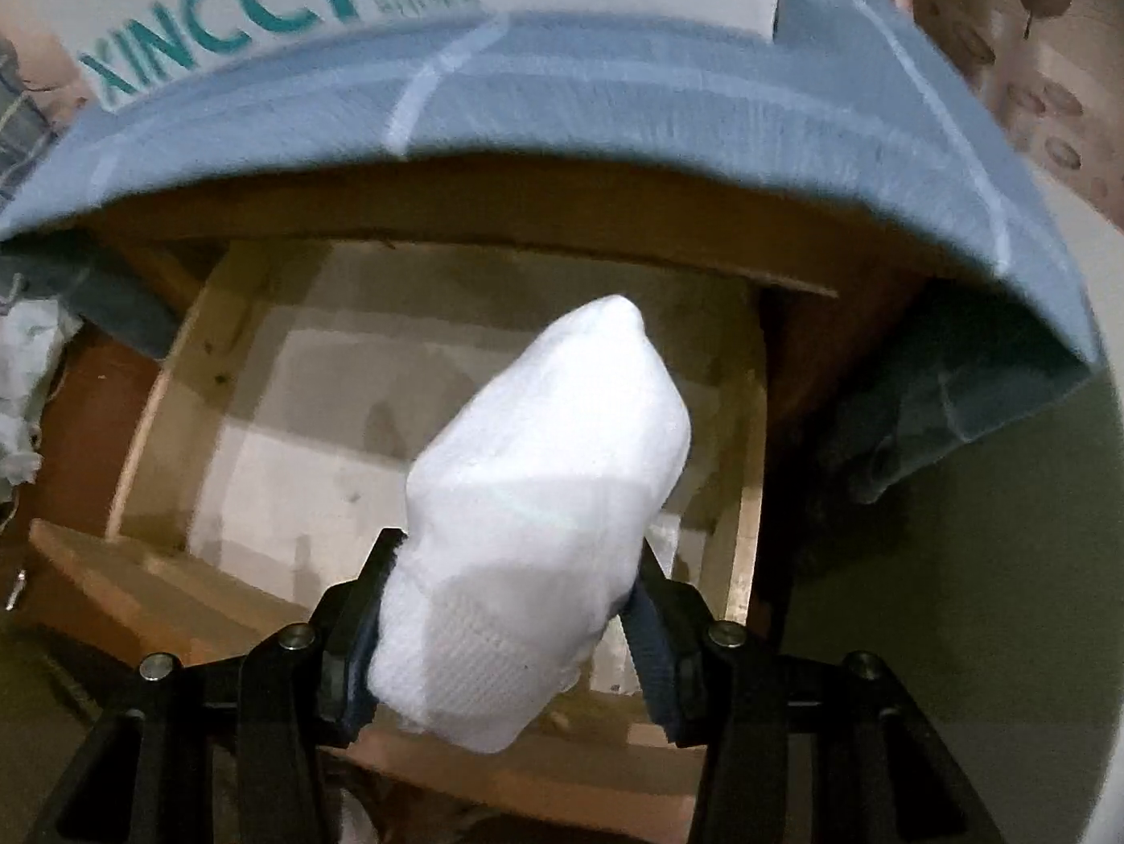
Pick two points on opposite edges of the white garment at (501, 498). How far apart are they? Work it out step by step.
Real span ≈ 5.1 cm
Edges: (424, 450), (633, 581)
Apparent span = √((633 - 424)² + (581 - 450)²) = 247 px
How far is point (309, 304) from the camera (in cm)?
36.3
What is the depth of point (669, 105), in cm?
7.3
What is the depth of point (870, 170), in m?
0.063
